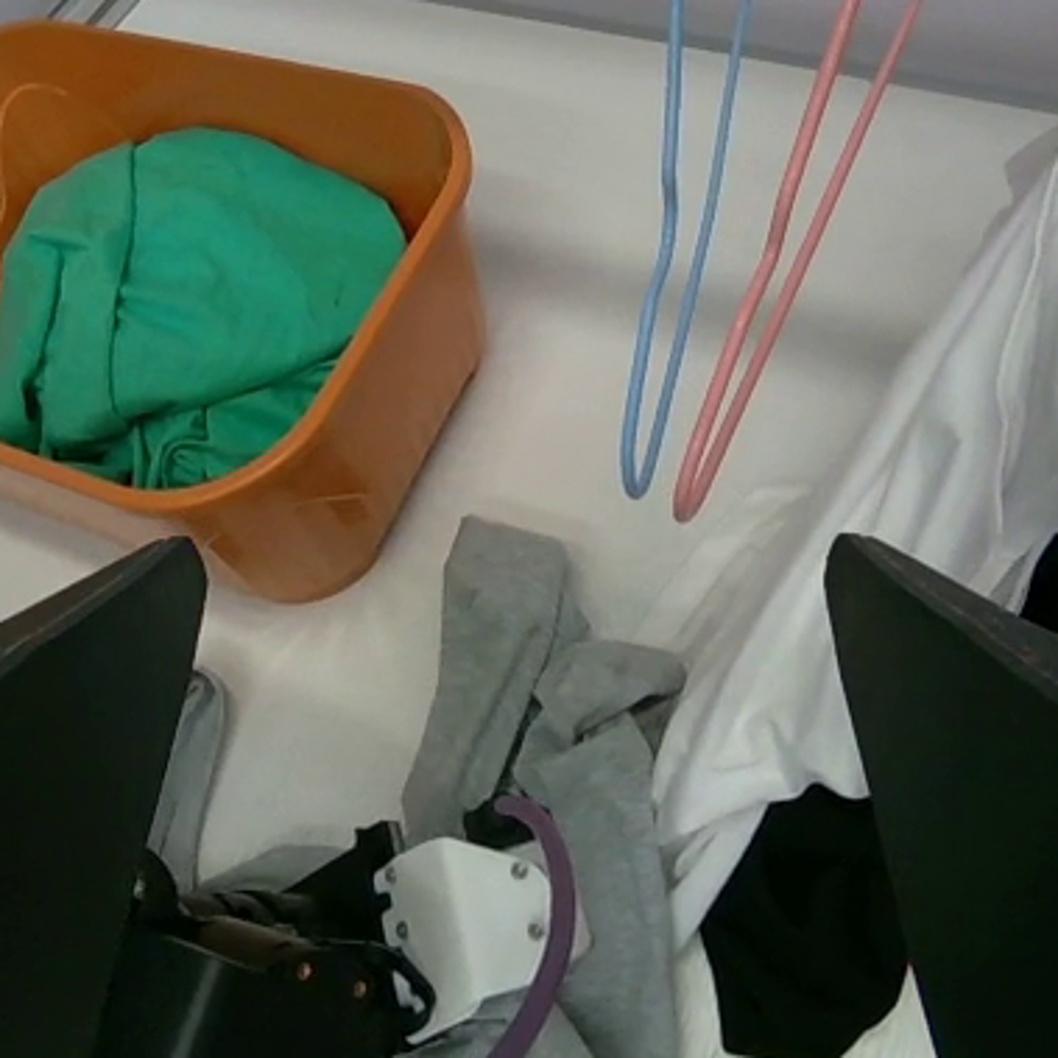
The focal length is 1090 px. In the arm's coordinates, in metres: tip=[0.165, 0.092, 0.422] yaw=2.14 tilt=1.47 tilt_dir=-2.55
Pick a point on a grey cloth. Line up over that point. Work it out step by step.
Grey cloth: pixel (537, 702)
Spot straight below the gripper: (652, 960)
Error right in the picture ≈ -0.050 m
Error up in the picture ≈ 0.119 m
Picture right, in the arm's axes = (cos(yaw), sin(yaw)) = (cos(2.14), sin(2.14)) = (-0.539, 0.842)
Picture up, in the arm's axes = (-sin(yaw), cos(yaw)) = (-0.842, -0.539)
Move = error right * picture right + error up * picture up = -0.050 * (-0.539, 0.842) + 0.119 * (-0.842, -0.539) = (-0.073, -0.106) m
Target = tip + move = (0.165, 0.092) + (-0.073, -0.106) = (0.092, -0.014) m
Length of the move = sqrt((-0.073)^2 + (-0.106)^2) = 0.129 m
Lined up already (within 0.02 m)? 0.129 >= 0.02, so no
